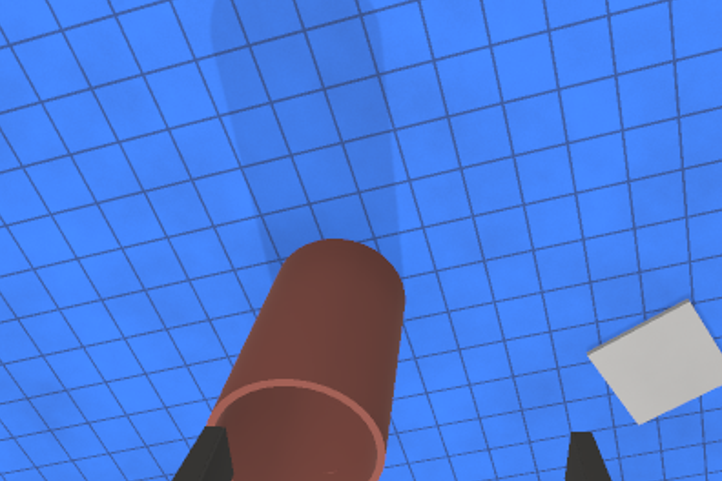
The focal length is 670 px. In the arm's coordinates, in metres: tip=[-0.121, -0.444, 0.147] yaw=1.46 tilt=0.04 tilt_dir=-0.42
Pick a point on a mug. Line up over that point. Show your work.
Mug: at (325, 348)
Going straight down, the gripper lands at: (426, 193)
Error right in the image ≈ -0.033 m
Error up in the image ≈ -0.026 m
Image right, in the arm's axes = (cos(yaw), sin(yaw)) = (cos(1.46), sin(1.46)) = (0.111, 0.994)
Image up, in the arm's axes = (-sin(yaw), cos(yaw)) = (-0.994, 0.111)
Move = error right × image right + error up × image up = -0.033 × (0.111, 0.994) + (-0.026) × (-0.994, 0.111) = (0.022, -0.036) m
New position = tip + move = (-0.121, -0.444) + (0.022, -0.036) = (-0.099, -0.480) m
Length of the move = √(0.022² + (-0.036)²) = 0.042 m
Already lined up (within 0.02 m)? 0.042 ≥ 0.02, so no
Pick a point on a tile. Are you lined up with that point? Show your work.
Tile: at (662, 363)
Going straight down, the gripper lands at: (426, 193)
Error right in the image ≈ 0.126 m
Error up in the image ≈ -0.093 m
Image right, in the arm's axes = (cos(yaw), sin(yaw)) = (cos(1.46), sin(1.46)) = (0.111, 0.994)
Image up, in the arm's axes = (-sin(yaw), cos(yaw)) = (-0.994, 0.111)
Move = error right × image right + error up × image up = 0.126 × (0.111, 0.994) + (-0.093) × (-0.994, 0.111) = (0.106, 0.115) m
New position = tip + move = (-0.121, -0.444) + (0.106, 0.115) = (-0.015, -0.329) m
Length of the move = √(0.106² + 0.115²) = 0.156 m
Lined up (within 0.02 m)? 0.156 ≥ 0.02, so no
